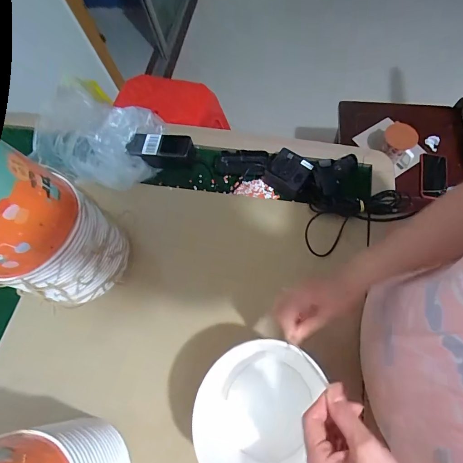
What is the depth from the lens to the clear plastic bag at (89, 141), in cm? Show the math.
Edge pixels: (36, 122), (157, 170)
True size across the view ≈ 27.7 cm
Size in pixels = √((157 − 36)² + (170 − 122)²) = 130 px
Focal length ≈ 330 px
Distance from the camera = focal length × true size / size in pixels = 330 × 27.7 / 130 = 70.3 cm
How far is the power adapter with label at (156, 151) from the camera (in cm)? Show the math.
Edge pixels: (127, 150), (195, 152)
True size across the view ≈ 14.3 cm
Size in pixels = √((195 − 127)² + (152 − 150)²) = 68 px
Distance from the camera = focal length × true size / size in pixels = 330 × 14.3 / 68 = 69.4 cm
